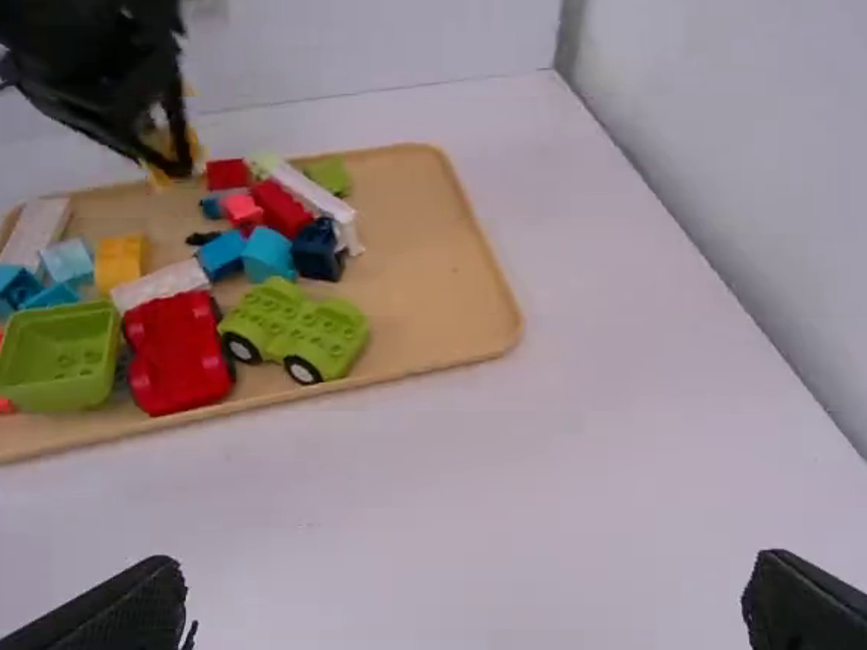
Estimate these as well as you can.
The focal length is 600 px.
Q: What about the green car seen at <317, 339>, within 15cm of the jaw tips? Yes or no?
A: No.
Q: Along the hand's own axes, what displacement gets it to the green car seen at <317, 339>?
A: 10.1cm left, 8.2cm down, 29.5cm forward.
